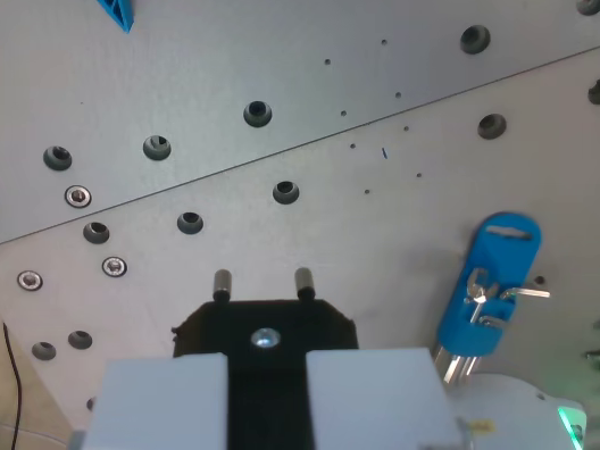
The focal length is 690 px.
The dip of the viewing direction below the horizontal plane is 60°.
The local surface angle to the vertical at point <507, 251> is 81°.
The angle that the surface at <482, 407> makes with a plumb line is 25°.
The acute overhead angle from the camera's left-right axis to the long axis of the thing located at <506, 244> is 70°.
